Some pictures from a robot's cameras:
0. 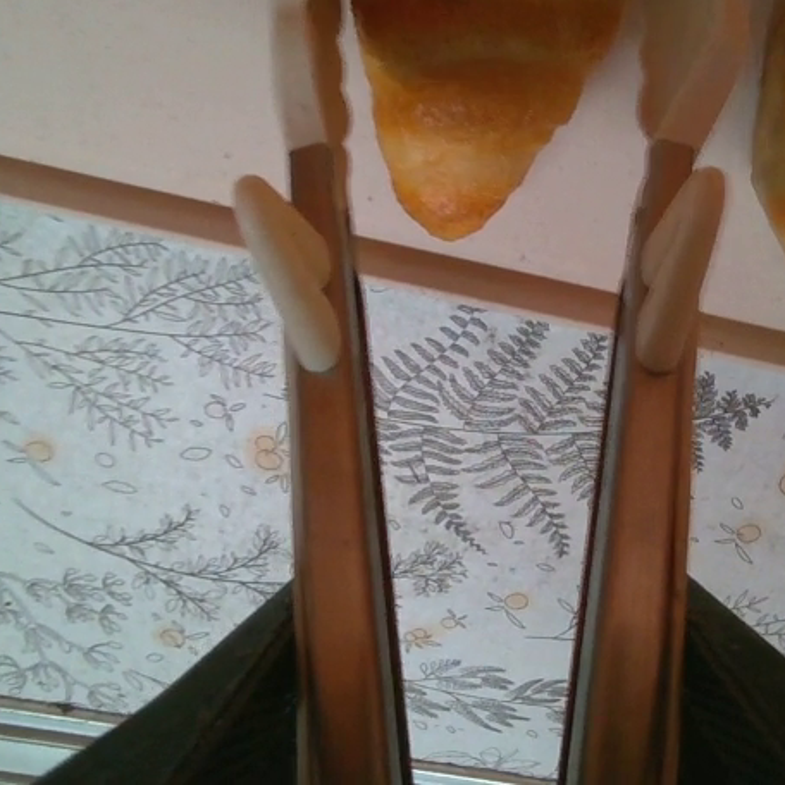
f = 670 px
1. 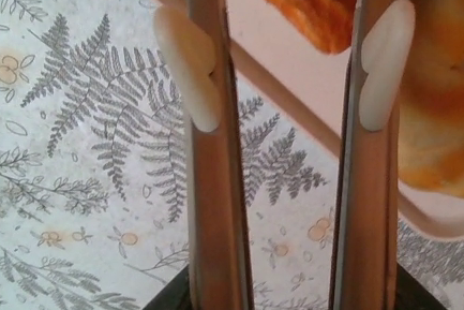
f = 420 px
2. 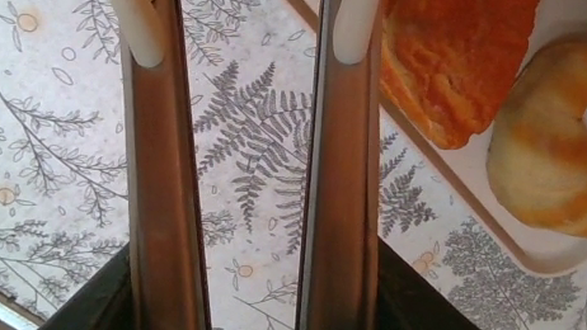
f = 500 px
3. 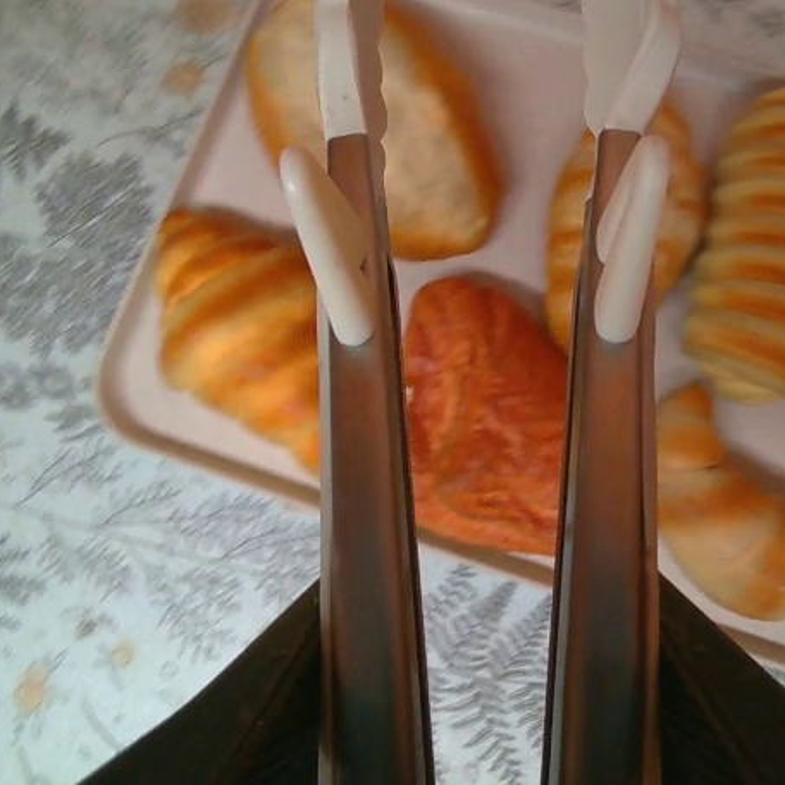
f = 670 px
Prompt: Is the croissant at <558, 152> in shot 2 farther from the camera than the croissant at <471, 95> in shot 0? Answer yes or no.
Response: yes

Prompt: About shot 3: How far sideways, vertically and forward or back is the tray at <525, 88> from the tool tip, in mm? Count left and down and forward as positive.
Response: [-24, -50, 295]

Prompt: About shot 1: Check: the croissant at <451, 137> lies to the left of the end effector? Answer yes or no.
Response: no

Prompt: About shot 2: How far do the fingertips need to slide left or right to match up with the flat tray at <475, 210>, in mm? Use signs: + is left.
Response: -129

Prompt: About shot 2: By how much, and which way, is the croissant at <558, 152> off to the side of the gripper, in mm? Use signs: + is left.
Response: -153

